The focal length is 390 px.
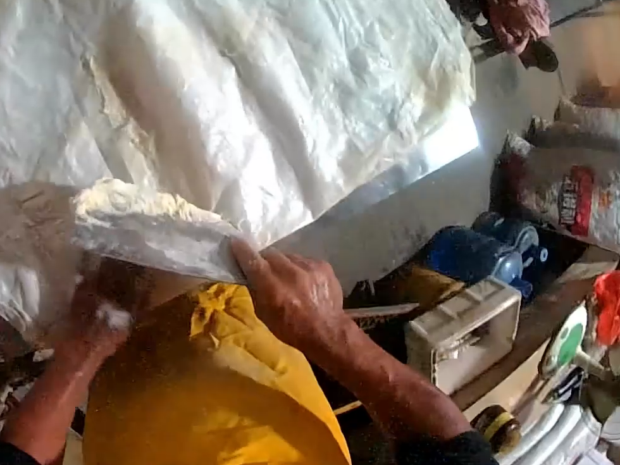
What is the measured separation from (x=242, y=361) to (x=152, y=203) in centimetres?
25.2

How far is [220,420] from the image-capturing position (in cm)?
38.0

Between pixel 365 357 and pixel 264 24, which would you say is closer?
pixel 365 357

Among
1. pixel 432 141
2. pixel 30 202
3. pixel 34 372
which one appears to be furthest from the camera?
pixel 432 141

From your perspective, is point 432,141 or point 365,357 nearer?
point 365,357

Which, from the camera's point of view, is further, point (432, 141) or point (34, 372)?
point (432, 141)

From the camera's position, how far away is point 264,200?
1.555ft

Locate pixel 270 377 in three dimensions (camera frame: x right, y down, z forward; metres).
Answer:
(-0.045, 0.196, 0.499)

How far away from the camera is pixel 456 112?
565mm

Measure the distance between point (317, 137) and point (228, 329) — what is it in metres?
0.32

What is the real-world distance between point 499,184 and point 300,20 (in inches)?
57.03

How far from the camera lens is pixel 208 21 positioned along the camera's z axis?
0.40m

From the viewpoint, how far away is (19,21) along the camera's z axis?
31.0 centimetres

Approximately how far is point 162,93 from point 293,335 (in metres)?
0.30

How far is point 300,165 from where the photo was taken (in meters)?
0.49

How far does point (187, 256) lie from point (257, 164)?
156 mm

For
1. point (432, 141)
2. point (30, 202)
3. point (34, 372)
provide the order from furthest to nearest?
point (432, 141)
point (34, 372)
point (30, 202)

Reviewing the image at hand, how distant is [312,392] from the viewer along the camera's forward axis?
531 millimetres

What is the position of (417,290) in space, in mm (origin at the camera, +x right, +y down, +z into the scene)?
(386, 208, 1336)

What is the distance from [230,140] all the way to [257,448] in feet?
1.12

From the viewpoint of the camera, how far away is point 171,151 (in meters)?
0.42

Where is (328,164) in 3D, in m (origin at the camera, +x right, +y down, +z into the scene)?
(0.025, -0.087, 0.501)

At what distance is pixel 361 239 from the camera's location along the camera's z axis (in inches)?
57.71
